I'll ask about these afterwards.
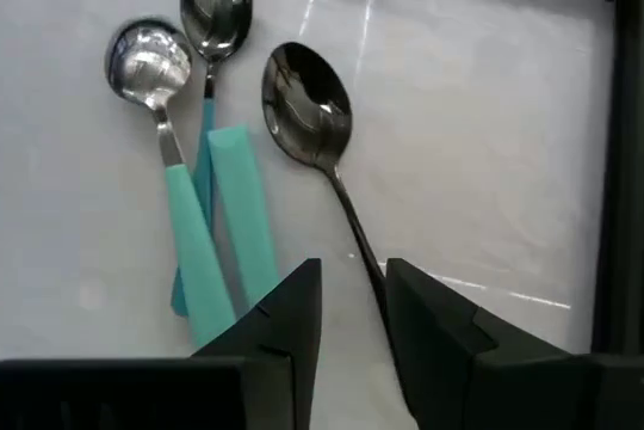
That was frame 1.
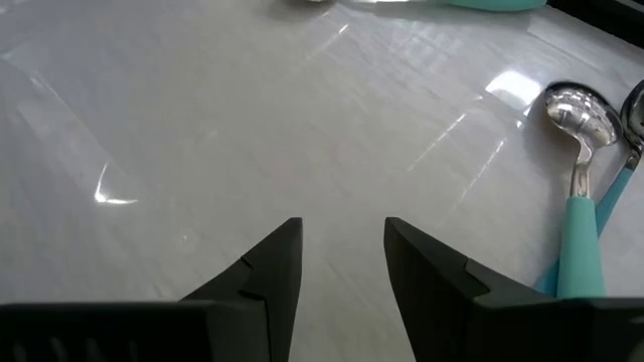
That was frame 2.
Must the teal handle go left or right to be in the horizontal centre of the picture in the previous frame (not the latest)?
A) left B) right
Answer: B
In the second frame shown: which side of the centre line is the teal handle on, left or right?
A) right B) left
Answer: A
